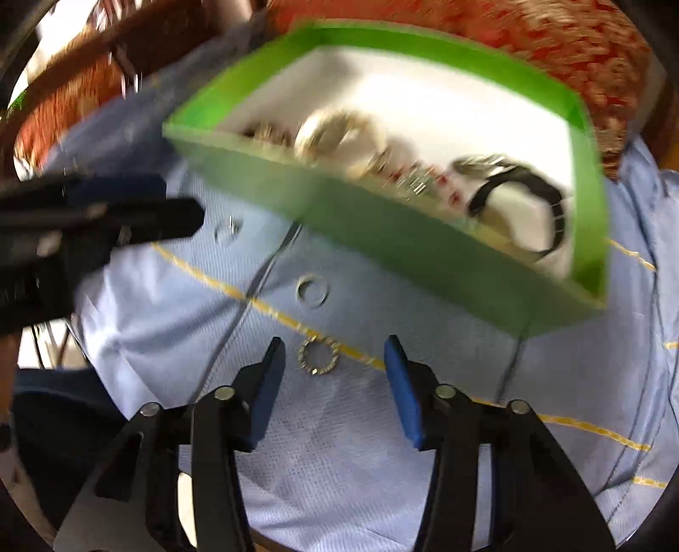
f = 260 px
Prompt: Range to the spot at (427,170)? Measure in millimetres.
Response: 165

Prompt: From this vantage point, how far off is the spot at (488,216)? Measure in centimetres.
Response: 14.7

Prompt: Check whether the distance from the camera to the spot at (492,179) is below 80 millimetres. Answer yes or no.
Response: no

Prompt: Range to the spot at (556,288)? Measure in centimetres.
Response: 7.0

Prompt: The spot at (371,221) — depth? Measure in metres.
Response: 0.113

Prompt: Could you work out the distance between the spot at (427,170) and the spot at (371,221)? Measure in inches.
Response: 3.4

